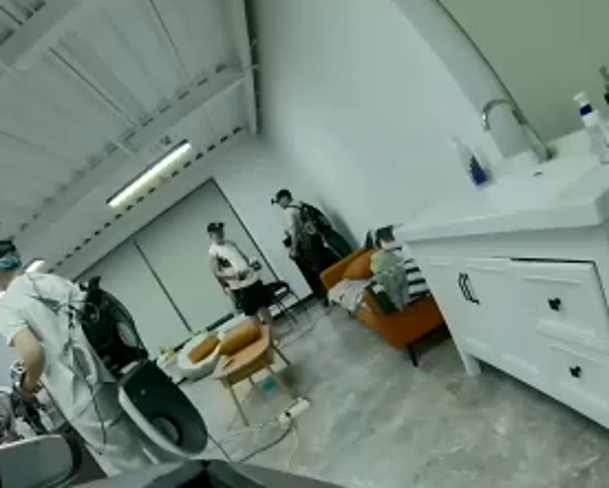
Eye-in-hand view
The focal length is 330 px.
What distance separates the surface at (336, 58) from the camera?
2.1 m
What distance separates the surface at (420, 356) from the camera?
2.0 m
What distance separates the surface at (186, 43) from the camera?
2.7 m
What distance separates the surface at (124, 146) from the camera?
3.1 m
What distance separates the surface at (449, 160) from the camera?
1.7 m
